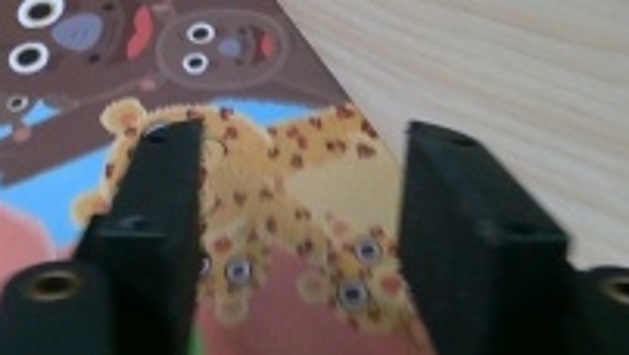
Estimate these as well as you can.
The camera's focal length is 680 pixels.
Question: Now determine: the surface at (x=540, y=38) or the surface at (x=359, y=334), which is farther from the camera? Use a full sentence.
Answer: For the surface at (x=540, y=38) versus the surface at (x=359, y=334), the deeper object is the surface at (x=540, y=38).

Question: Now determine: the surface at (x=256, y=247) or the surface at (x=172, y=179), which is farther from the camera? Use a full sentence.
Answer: For the surface at (x=256, y=247) versus the surface at (x=172, y=179), the deeper object is the surface at (x=256, y=247).

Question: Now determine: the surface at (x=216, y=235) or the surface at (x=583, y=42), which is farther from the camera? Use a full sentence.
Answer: For the surface at (x=216, y=235) versus the surface at (x=583, y=42), the deeper object is the surface at (x=583, y=42).

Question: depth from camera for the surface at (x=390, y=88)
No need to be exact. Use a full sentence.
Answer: Looking through the camera, the surface at (x=390, y=88) is about 184 mm away.

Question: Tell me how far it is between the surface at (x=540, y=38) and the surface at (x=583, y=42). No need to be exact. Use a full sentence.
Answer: The distance separating the surface at (x=540, y=38) and the surface at (x=583, y=42) is roughly 11 mm.

